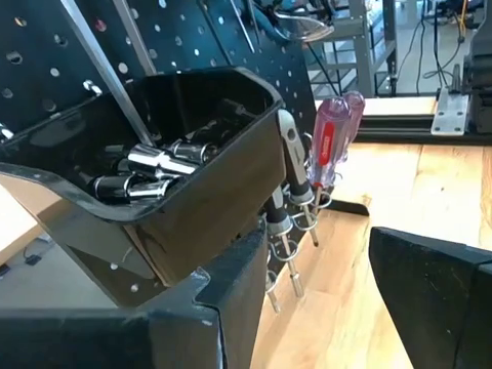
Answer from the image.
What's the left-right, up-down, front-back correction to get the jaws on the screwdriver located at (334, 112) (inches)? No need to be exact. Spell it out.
Right one inch, up one inch, forward seven inches.
